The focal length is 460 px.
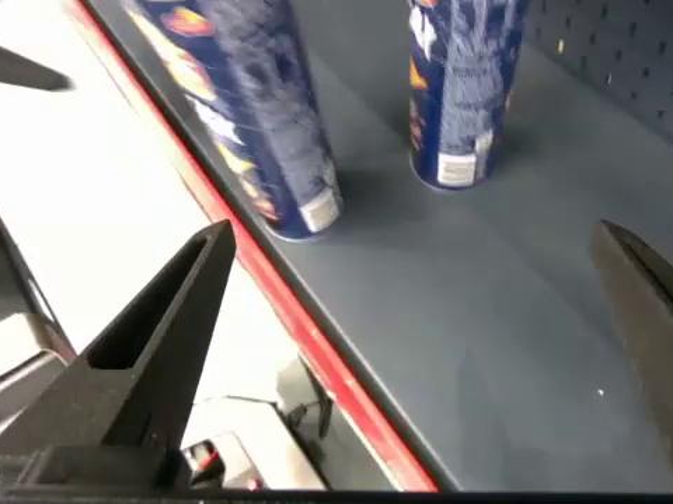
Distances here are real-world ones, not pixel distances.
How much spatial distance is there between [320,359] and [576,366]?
0.165 m

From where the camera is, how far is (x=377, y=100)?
15.47 inches

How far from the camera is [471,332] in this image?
29.1 cm

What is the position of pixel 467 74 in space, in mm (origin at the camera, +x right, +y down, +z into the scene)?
(68, -92, 233)

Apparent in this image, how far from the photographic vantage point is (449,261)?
0.316 meters

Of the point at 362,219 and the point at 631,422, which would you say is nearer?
the point at 631,422

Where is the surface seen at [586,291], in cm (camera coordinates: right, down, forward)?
(16.6, 2.7, 29.1)

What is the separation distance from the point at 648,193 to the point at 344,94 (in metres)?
0.256

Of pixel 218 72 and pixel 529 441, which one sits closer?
pixel 218 72

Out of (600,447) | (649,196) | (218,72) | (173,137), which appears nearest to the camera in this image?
(218,72)

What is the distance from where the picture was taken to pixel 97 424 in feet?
0.224

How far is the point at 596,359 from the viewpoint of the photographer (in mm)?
271

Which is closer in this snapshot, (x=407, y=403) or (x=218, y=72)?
(x=218, y=72)

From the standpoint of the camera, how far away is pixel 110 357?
8.3cm

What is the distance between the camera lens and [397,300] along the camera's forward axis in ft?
1.015

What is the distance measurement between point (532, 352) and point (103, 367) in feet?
0.855

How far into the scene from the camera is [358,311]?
0.310 metres

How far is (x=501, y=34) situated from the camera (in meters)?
0.212

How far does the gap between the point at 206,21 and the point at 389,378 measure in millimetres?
217

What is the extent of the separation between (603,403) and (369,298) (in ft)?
0.517

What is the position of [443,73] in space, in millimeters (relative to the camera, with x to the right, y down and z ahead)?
(57, -95, 238)

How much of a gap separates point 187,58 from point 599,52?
320 millimetres

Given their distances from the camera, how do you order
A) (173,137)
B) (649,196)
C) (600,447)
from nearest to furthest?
(600,447), (649,196), (173,137)
